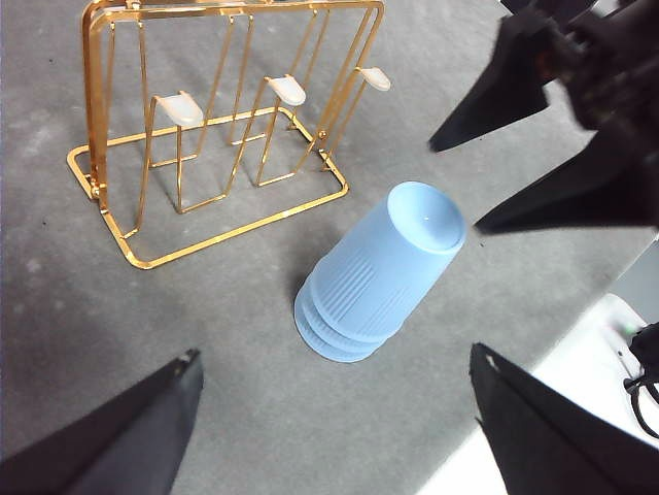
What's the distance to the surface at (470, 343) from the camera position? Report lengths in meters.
I'd estimate 0.459 meters.

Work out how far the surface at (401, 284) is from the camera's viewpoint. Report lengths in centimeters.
It's roughly 31.0 centimeters from the lens.

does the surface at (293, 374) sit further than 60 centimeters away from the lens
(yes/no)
No.

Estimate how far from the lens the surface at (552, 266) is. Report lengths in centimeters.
It's about 56.6 centimeters away.

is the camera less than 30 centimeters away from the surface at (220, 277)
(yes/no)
No.

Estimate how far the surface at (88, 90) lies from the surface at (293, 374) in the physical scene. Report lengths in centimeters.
Approximately 25.1 centimeters.

